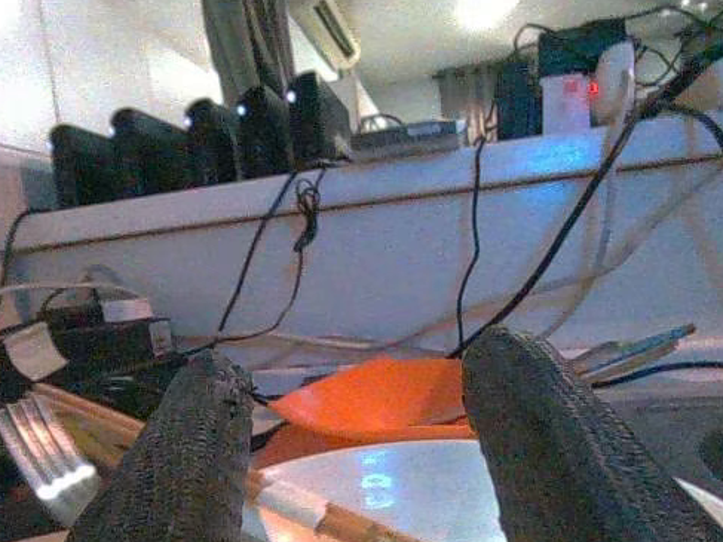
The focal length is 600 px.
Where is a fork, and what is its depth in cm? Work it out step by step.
Location: (39, 447)
Opposite edges: (22, 474), (71, 438)
Apparent size = √((71 − 22)² + (474 − 438)²) = 61 px
Real size ≈ 1.9 cm
Depth = focal length × real size / apparent size = 600 × 1.9 / 61 = 18.7 cm
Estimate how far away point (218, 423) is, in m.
0.08
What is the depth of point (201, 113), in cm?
70.5
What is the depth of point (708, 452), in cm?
43.1
